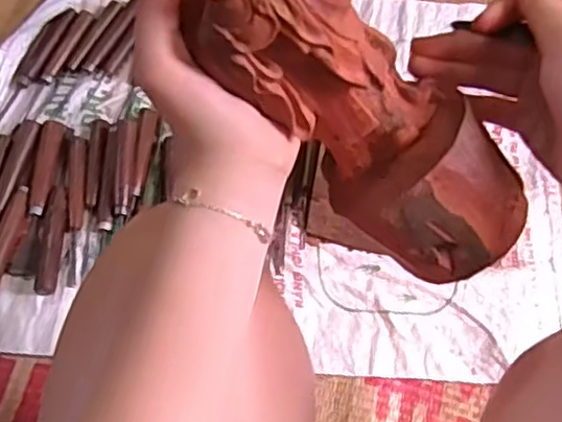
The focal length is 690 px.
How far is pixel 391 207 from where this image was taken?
1.053ft

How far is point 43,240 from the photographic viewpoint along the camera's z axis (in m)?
0.730

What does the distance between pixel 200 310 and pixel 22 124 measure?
0.547 meters

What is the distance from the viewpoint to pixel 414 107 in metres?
0.335

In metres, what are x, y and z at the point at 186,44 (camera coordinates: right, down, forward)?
(-0.041, -0.072, 0.296)

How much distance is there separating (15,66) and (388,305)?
50.3cm

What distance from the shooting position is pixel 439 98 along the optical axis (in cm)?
33.6

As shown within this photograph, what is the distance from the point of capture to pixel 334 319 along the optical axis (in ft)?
2.321

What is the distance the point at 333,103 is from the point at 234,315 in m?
0.110

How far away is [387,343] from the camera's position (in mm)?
698

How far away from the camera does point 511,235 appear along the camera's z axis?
0.339 metres

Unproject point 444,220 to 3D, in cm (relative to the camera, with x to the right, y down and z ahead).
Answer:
(7.7, 0.5, 32.2)

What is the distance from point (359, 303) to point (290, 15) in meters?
0.479

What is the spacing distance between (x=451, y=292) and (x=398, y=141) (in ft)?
1.384

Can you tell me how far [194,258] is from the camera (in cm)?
31.6

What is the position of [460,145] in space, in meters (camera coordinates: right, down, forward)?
(0.081, -0.030, 0.309)

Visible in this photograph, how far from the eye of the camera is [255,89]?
0.299 meters
